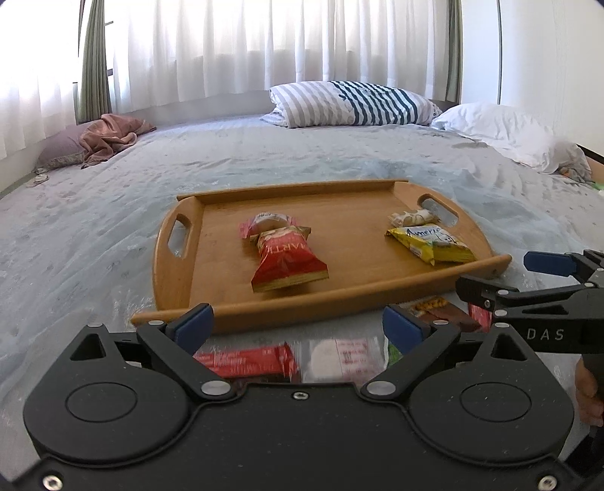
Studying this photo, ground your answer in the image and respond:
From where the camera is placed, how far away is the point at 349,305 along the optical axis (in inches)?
8.46

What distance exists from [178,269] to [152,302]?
0.041 meters

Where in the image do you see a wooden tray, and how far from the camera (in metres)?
[181,271], 0.247 metres

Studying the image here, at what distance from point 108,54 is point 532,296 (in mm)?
1950

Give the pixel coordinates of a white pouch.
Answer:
(339,358)

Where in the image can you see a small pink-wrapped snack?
(264,221)

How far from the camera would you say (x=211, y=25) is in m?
1.204

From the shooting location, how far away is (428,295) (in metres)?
0.234

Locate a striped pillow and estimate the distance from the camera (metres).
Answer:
[355, 104], 1.173 metres

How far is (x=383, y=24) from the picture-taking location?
1335mm

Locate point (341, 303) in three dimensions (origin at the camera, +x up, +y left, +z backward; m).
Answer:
(-0.051, -0.031, -0.212)

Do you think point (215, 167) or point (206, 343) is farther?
point (215, 167)

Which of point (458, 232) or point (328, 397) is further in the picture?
point (458, 232)

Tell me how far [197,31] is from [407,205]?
157.2cm

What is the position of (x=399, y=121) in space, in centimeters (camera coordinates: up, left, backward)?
(57.3, -48.7, -124.3)

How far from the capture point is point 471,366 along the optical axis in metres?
0.061

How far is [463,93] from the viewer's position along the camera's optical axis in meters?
1.426

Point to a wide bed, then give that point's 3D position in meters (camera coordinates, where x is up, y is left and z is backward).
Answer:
(264, 170), at (0.135, 0.074, -0.550)

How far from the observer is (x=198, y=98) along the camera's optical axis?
1405 mm

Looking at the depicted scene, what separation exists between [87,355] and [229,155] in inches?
26.42

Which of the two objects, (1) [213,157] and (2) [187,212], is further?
(1) [213,157]

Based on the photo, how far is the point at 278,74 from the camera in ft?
4.676

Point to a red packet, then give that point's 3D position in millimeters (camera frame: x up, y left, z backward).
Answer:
(287,260), at (-19, 11, -231)
